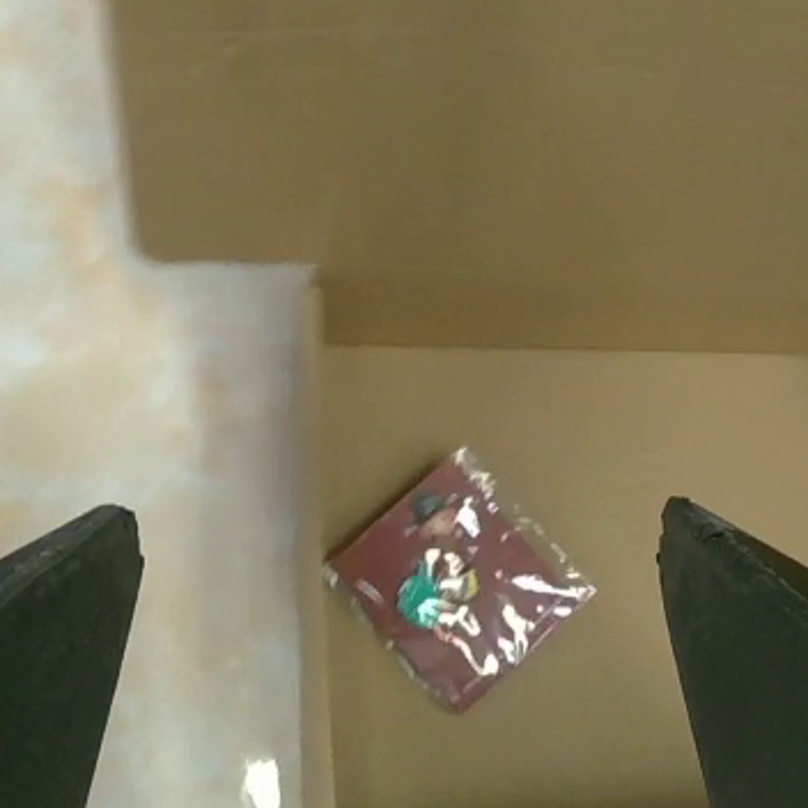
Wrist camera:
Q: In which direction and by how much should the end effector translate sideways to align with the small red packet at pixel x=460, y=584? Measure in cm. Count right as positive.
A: +2.4
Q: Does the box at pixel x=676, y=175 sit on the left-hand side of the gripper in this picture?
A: No.
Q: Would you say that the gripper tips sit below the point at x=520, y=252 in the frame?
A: Yes.
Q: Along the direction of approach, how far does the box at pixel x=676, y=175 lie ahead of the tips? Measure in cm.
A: 11.6
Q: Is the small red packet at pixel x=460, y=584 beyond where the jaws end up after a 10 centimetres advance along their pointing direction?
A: No.
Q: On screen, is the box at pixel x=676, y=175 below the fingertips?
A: No.
